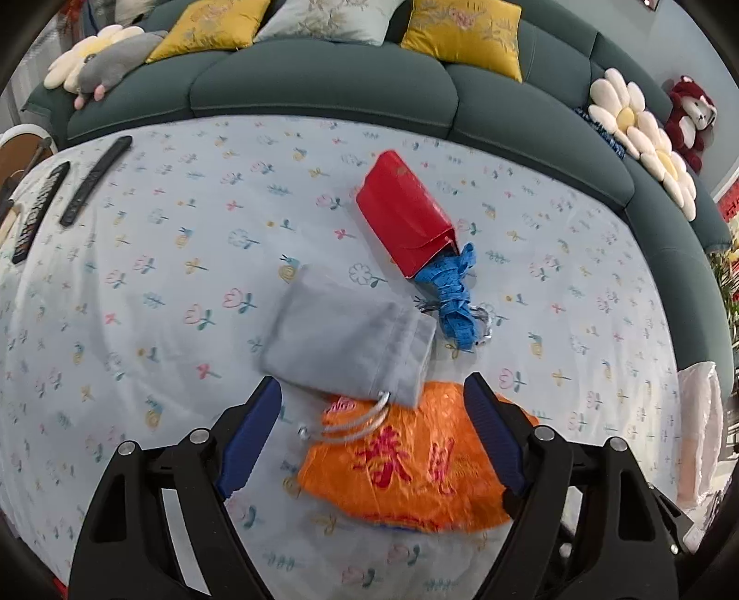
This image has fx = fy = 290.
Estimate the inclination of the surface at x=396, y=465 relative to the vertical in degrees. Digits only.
86
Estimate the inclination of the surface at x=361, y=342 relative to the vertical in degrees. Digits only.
65
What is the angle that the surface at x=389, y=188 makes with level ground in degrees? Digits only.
57
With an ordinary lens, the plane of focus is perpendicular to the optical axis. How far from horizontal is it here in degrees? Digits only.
28
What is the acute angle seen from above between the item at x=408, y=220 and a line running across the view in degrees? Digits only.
64
